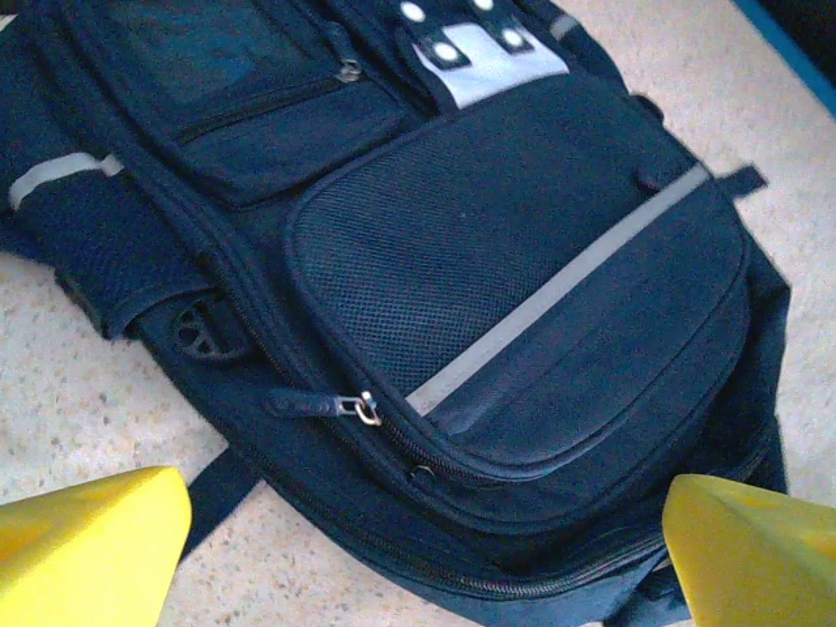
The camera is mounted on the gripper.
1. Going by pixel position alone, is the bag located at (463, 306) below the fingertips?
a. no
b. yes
a
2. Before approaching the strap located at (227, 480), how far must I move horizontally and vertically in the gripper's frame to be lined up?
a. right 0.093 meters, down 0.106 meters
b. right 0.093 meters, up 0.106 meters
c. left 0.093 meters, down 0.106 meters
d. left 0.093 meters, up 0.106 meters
c
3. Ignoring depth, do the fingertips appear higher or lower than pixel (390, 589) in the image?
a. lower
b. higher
b
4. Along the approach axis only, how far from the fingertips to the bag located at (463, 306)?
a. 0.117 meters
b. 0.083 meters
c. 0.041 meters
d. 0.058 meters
a
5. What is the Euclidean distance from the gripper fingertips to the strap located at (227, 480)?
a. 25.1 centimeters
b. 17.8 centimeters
b
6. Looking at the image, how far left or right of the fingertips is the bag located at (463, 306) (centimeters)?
right 1.5 centimeters
